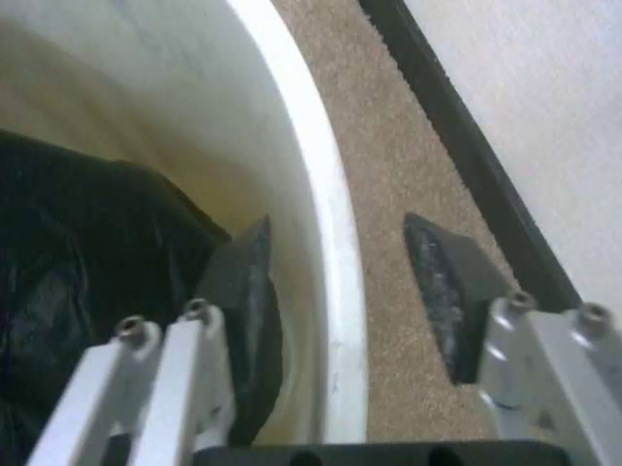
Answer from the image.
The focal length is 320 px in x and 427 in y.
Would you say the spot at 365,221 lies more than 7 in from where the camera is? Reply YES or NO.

YES.

